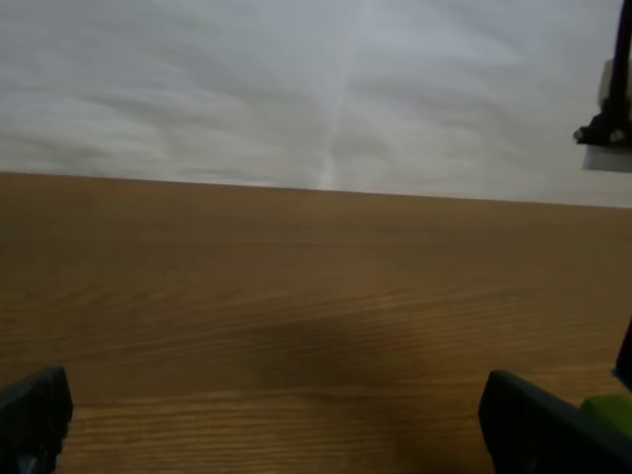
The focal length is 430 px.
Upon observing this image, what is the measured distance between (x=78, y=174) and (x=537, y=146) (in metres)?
0.751

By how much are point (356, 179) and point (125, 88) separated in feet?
1.219

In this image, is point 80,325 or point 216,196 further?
point 216,196

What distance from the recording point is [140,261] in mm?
420

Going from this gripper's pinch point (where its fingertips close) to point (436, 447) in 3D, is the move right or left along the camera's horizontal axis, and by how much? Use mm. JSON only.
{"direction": "right", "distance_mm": 93}

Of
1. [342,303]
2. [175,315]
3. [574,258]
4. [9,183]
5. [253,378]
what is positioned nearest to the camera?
[253,378]

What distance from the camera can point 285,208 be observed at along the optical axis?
59.9cm

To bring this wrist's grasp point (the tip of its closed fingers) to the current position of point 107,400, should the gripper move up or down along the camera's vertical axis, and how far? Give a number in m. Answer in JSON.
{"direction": "down", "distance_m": 0.075}

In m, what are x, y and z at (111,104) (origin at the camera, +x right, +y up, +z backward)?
(-0.269, 0.174, -0.534)

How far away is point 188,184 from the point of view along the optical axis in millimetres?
606

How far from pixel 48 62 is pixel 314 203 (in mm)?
392

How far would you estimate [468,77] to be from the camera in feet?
2.204

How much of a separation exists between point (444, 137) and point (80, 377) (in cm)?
62.6

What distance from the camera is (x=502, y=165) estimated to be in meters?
0.781

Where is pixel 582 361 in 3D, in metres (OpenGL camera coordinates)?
(0.252, -0.119, -0.433)

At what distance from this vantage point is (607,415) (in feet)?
0.775

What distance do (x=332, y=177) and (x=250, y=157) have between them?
13.9cm

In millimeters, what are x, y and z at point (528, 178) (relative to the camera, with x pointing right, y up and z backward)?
(382, 106, -816)

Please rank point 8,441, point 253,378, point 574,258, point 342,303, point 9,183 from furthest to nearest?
1. point 574,258
2. point 9,183
3. point 342,303
4. point 253,378
5. point 8,441

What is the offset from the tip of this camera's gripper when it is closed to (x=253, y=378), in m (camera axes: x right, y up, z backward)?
(-0.038, -0.072, -0.226)

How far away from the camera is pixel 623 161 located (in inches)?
8.37

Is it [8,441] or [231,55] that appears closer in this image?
[8,441]

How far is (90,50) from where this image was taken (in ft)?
1.621

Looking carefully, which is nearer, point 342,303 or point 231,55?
point 342,303

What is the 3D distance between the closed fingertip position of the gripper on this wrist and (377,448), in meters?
0.230

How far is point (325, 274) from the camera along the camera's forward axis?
474 mm

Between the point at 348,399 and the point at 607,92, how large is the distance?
0.247 m
